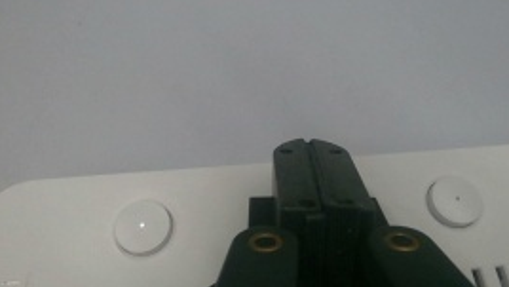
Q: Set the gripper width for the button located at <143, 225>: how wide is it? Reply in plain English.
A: 0.5 inches or so.
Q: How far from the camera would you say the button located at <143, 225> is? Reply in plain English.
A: It's 4.1 inches away.
